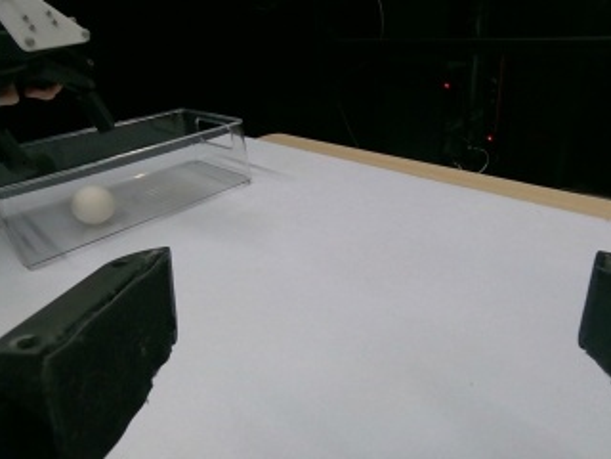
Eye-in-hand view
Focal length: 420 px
The z-distance from the camera to pixel column 346, row 209 is 441 mm.
The z-distance from the camera to pixel column 333, row 213 is 435 mm.
The z-distance from the camera to pixel column 350, row 276 is 330 mm.
The z-distance from the camera to pixel column 480, row 381 is 224 mm.
The z-distance from the camera to pixel column 421, row 435 is 201 mm.
The z-distance from the camera to pixel column 382, row 440 is 201 mm.
Looking through the camera, pixel column 396, row 381 is about 232 mm away.
Measured point to point, pixel column 382, row 440 and pixel column 421, row 435 are 19 mm apart.
